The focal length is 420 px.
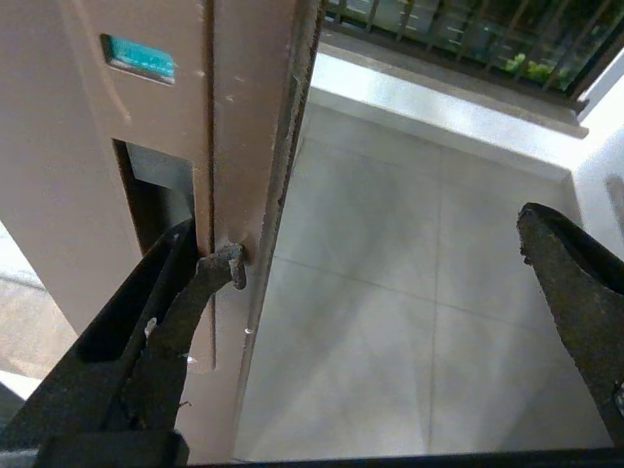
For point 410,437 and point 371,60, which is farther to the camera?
point 371,60

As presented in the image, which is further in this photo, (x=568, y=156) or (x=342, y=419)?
(x=568, y=156)

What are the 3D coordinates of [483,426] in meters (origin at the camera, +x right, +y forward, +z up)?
(0.480, 1.134, -0.538)

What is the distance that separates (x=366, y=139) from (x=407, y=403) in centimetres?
91.0

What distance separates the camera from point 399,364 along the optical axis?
3.798ft

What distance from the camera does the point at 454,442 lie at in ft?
3.58

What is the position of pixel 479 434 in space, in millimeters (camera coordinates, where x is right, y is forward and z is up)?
(465, 1123, -556)

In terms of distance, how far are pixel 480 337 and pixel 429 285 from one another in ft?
0.71

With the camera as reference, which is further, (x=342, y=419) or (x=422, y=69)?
(x=422, y=69)

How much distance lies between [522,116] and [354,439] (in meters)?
1.31

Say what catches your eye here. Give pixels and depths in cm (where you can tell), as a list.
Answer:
- balcony floor [385, 273]: 127.0 cm
- balcony railing [468, 39]

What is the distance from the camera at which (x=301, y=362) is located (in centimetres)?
110.8

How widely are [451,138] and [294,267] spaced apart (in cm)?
84.7

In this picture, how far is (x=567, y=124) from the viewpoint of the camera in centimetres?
154.9

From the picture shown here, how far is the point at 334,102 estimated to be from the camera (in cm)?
159.6

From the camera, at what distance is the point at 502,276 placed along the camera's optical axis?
4.419 feet

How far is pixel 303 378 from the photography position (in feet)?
3.59

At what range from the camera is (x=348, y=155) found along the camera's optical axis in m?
1.48
